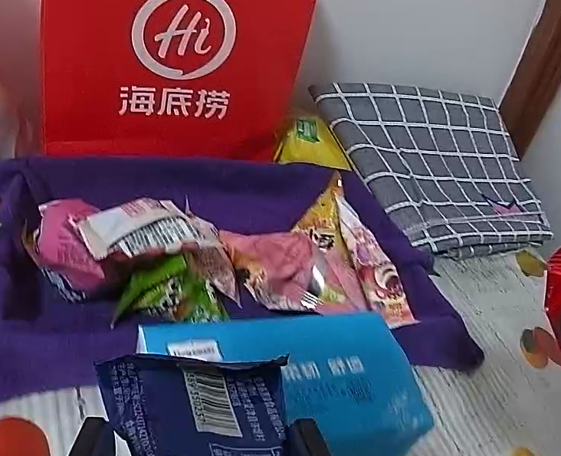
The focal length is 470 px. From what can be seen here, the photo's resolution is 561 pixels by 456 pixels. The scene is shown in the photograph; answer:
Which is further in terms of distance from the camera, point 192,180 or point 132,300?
point 192,180

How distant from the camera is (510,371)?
0.379m

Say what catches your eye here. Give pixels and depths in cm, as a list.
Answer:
- purple towel (24, 369): 22.6 cm
- folded checked cloth (437, 161): 56.8 cm
- red paper bag (184, 32): 35.5 cm
- blue tissue pack (349, 383): 24.1 cm

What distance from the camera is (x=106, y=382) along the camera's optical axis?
107mm

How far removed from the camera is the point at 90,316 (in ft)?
0.956

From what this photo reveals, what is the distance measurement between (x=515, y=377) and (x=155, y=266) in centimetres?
32.6

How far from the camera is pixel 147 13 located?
1.095ft

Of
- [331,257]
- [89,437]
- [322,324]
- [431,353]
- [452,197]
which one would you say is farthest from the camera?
[452,197]

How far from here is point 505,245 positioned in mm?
543

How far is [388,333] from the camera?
0.284 m

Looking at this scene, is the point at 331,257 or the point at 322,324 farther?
the point at 331,257

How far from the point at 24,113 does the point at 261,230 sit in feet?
0.874

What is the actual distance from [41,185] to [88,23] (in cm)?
14.2

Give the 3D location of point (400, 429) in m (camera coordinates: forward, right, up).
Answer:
(0.232, 0.068, -0.104)

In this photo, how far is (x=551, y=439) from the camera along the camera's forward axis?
12.94 inches

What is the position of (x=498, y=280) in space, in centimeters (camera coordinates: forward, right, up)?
(49.7, 25.1, -4.9)

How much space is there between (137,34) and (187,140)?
114 millimetres

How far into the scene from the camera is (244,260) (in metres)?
0.343
